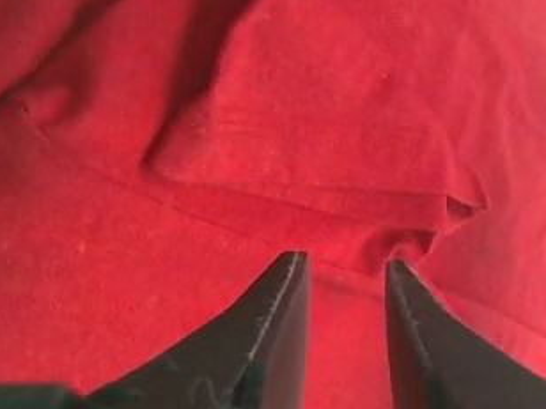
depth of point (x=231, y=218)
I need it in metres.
It's 0.233 metres away.
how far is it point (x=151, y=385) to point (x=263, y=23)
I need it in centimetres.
roughly 13.1 centimetres
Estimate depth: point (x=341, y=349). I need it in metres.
0.317 metres from the camera.
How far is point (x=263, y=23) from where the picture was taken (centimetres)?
19.1 centimetres from the camera.
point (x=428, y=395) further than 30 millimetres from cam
yes
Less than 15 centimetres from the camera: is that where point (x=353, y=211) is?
no
